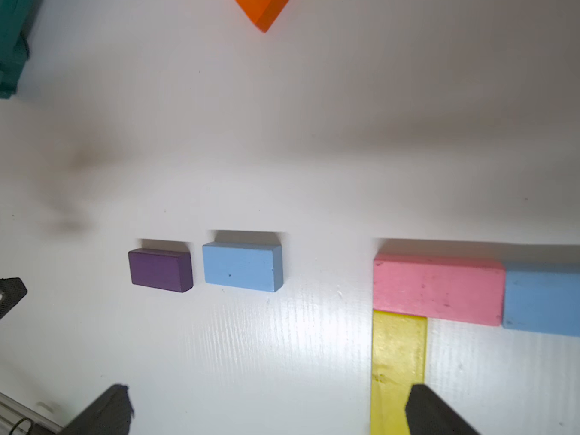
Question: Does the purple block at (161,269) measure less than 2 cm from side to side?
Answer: No

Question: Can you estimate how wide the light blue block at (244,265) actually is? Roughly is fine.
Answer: 3 cm

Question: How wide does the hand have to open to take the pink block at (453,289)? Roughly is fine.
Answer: 3 cm

